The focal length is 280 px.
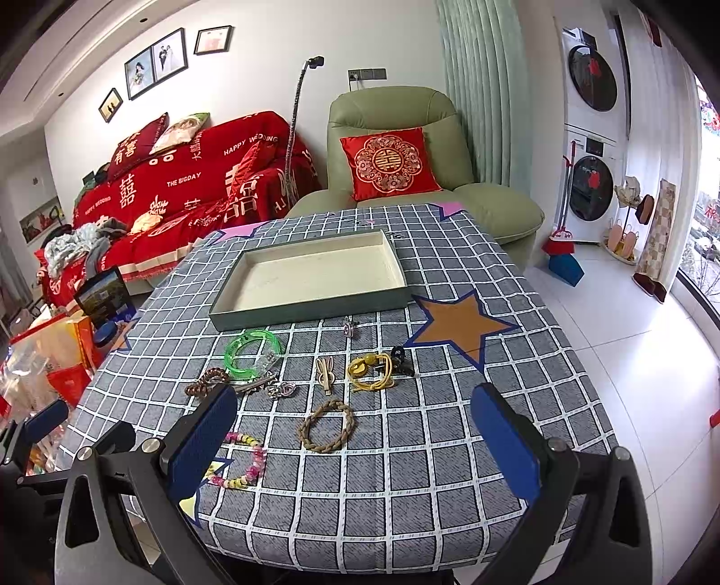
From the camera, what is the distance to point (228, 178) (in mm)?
1513

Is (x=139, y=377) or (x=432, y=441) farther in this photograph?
(x=139, y=377)

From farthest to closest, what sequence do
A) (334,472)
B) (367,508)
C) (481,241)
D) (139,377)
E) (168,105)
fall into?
(168,105), (481,241), (139,377), (334,472), (367,508)

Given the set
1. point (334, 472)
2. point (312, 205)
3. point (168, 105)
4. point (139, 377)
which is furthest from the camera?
point (168, 105)

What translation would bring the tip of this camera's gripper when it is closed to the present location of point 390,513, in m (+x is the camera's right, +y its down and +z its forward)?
(0.030, 0.133, 0.051)

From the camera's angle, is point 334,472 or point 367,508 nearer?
point 367,508

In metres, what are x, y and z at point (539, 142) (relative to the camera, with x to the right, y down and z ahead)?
(0.859, -0.758, 0.886)

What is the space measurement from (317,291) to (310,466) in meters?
0.270

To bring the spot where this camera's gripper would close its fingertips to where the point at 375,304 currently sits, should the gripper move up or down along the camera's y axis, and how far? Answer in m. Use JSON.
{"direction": "up", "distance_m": 0.041}

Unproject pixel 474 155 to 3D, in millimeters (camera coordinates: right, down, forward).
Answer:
(677, -840, 1255)

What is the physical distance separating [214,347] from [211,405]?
0.309 m

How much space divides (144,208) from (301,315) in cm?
205.4

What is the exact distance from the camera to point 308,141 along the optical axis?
163.4 centimetres

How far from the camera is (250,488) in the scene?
0.668ft

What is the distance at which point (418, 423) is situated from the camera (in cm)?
24.3

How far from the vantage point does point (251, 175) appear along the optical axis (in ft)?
3.801

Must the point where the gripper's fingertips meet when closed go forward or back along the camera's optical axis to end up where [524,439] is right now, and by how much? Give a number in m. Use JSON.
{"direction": "back", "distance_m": 0.064}

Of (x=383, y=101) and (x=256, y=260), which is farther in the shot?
(x=383, y=101)

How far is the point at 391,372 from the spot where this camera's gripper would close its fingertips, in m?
0.159

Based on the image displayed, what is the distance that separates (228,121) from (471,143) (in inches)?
61.05

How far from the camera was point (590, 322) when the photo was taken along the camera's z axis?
3.373 feet

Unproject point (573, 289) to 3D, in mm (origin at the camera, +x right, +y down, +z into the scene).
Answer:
(1285, -107, 1234)

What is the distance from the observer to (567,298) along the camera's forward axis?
1.180 metres

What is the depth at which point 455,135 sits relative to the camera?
1195 mm

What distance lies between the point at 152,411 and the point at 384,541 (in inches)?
12.28

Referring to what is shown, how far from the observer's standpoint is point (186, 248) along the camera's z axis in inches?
46.22

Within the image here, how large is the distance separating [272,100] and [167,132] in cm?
81.1
